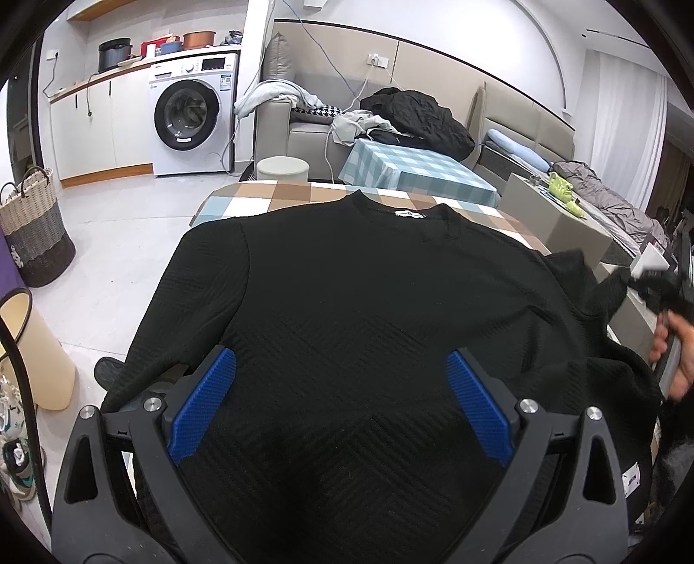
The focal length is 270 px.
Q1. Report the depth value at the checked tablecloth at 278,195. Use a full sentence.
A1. Along the camera's viewing axis, the checked tablecloth at 278,195 is 483 millimeters out.

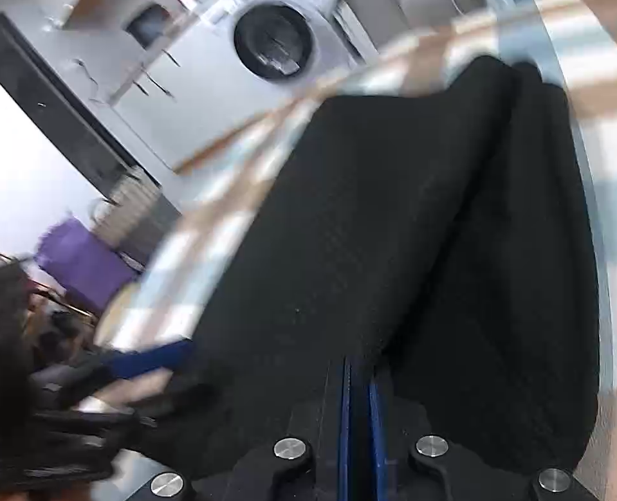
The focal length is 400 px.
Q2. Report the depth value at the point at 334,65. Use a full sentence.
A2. Along the camera's viewing axis, the point at 334,65 is 1981 millimeters out.

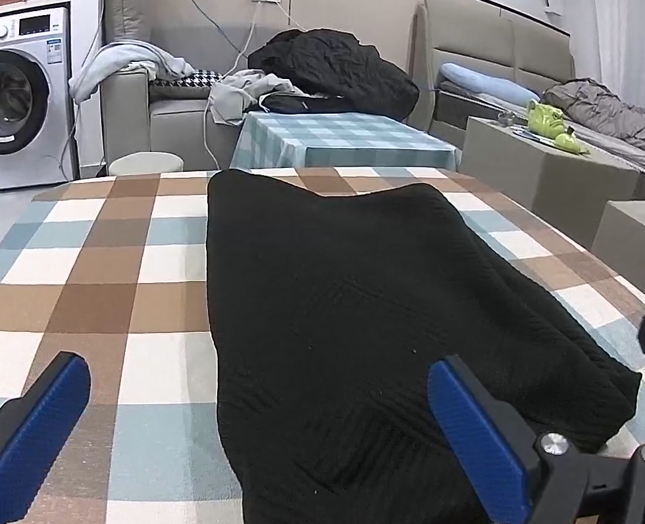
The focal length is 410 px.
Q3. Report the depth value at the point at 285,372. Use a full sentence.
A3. Along the camera's viewing axis, the point at 285,372 is 220 millimeters out.

